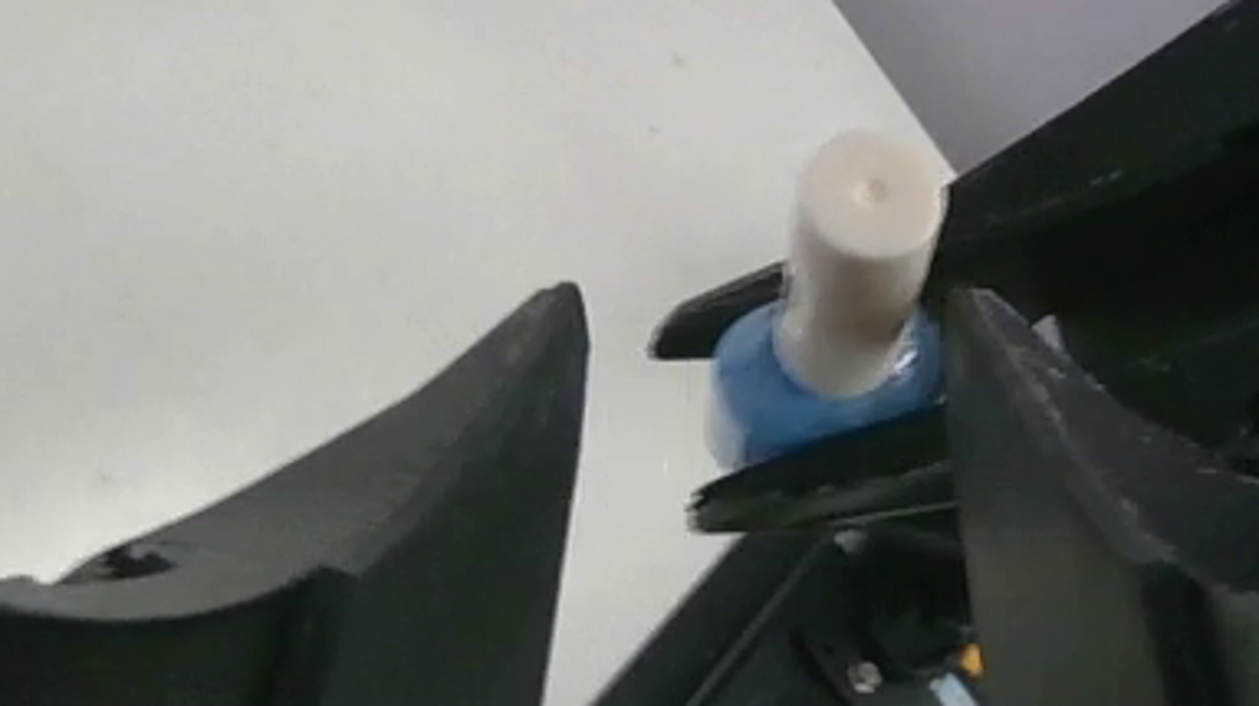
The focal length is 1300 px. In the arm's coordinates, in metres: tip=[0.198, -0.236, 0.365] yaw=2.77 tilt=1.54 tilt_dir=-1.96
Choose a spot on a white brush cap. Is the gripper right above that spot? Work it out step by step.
White brush cap: pixel (869, 218)
Going straight down, the gripper lands at: (761, 312)
Error right in the image ≈ -0.004 m
Error up in the image ≈ -0.001 m
Image right, in the arm's axes = (cos(yaw), sin(yaw)) = (cos(2.77), sin(2.77)) = (-0.932, 0.363)
Image up, in the arm's axes = (-sin(yaw), cos(yaw)) = (-0.363, -0.932)
Move = error right × image right + error up × image up = -0.004 × (-0.932, 0.363) + (-0.001) × (-0.363, -0.932) = (0.004, -0.001) m
Target = tip + move = (0.198, -0.236) + (0.004, -0.001) = (0.202, -0.237) m
Length of the move = √(0.004² + (-0.001)²) = 0.004 m
Lined up (within 0.02 m)? 0.004 < 0.02, so yes
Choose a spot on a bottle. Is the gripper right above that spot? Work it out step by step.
Bottle: pixel (846, 356)
Going straight down, the gripper lands at: (761, 312)
Error right in the image ≈ 0.015 m
Error up in the image ≈ 0.000 m
Image right, in the arm's axes = (cos(yaw), sin(yaw)) = (cos(2.77), sin(2.77)) = (-0.932, 0.363)
Image up, in the arm's axes = (-sin(yaw), cos(yaw)) = (-0.363, -0.932)
Move = error right × image right + error up × image up = 0.015 × (-0.932, 0.363) + 0.000 × (-0.363, -0.932) = (-0.014, 0.005) m
Target = tip + move = (0.198, -0.236) + (-0.014, 0.005) = (0.184, -0.231) m
Length of the move = √((-0.014)² + 0.005²) = 0.015 m
Lined up (within 0.02 m)? 0.015 < 0.02, so yes
